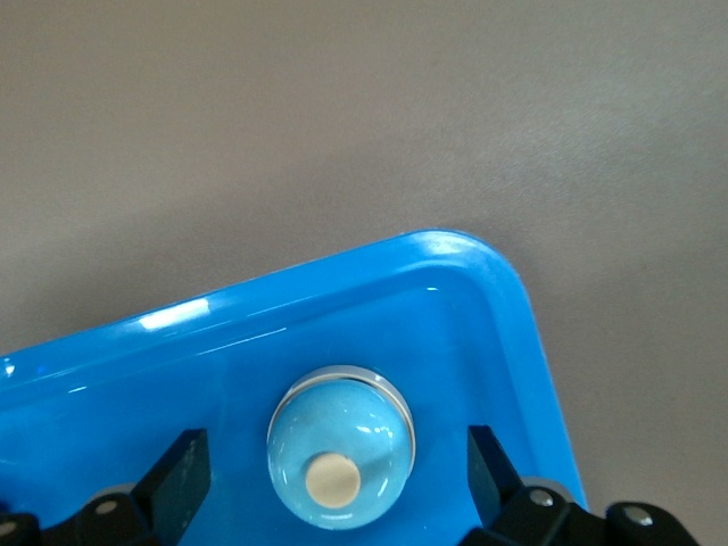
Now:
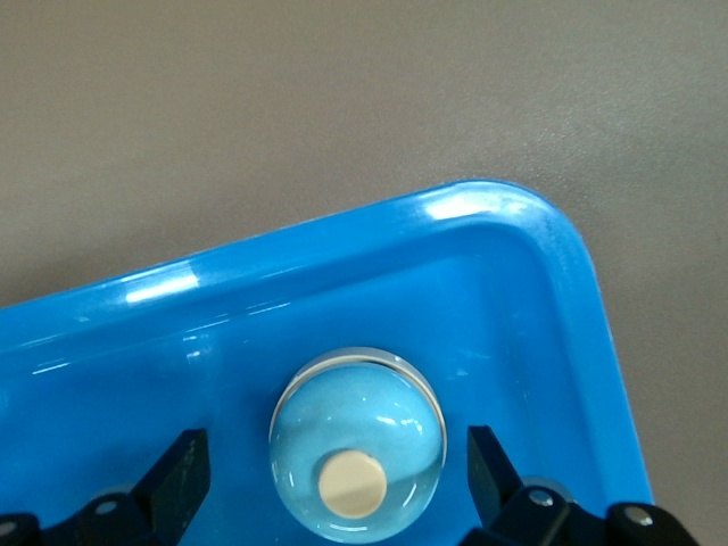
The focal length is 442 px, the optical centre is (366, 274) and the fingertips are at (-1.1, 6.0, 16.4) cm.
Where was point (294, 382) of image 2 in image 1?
[288, 396]
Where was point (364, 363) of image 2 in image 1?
[345, 380]
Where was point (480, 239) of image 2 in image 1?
[438, 275]
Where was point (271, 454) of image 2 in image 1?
[268, 455]
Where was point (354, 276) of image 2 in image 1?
[337, 306]
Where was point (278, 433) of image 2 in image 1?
[273, 439]
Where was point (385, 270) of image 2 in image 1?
[362, 299]
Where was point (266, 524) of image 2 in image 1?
[267, 517]
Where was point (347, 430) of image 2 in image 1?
[329, 436]
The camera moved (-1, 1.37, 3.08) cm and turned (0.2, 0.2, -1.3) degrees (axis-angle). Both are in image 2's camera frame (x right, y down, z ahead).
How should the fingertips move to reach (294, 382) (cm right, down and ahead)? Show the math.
Same point in image 1: (288, 396)
Lens distortion: small
Without the rotation = (288, 396) rotated by (-0.2, -0.2, 1.3) degrees = (284, 396)
Disparity in y = 396 - 382 = 14 px
Pixels from centre = 396 - 274 = 122 px
Depth = (focal length * move down - pixels from centre * move ahead) / disparity = (442 * 1.37 - 122 * 3.08) / 14 = (605.54 - 375.76) / 14 = 229.78 / 14 = 16.4 cm
Right of the camera = (x - centre x) * depth / focal length = (294 - 366) * 16.4 / 442 = -2.7 cm
Down from the camera = (y - centre y) * depth / focal length = (382 - 274) * 16.4 / 442 = 4.0 cm
From the fingertips = (right, down, depth) - fingertips = (-2.7, 4.0, 16.4) - (-1.1, 6.0, 16.4) = (-1.6, -2.0, 0.0) cm
Would closing now pinch that exact spot? no
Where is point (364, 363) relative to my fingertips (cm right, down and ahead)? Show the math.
Same point in image 1: (345, 380)
Lens distortion: small
Without the rotation = (345, 380) rotated by (-0.2, -0.2, 1.3) degrees = (341, 381)
Disparity in x = 341 - 364 = -23 px
Pixels from centre = 341 - 366 = -25 px
Depth = (focal length * move right - pixels from centre * move ahead) / disparity = (442 * (-1) - (-25) * 3.08) / (-23) = (-442 - (-77)) / (-23) = -365 / (-23) = 15.9 cm
Right of the camera = (x - centre x) * depth / focal length = (364 - 366) * 15.9 / 442 = -0.1 cm
Down from the camera = (y - centre y) * depth / focal length = (363 - 274) * 15.9 / 442 = 3.2 cm
From the fingertips = (right, down, depth) - fingertips = (-0.1, 3.2, 15.9) - (-1.1, 6.0, 16.4) = (1.0, -2.8, -0.5) cm
Would closing now pinch that exact spot? no
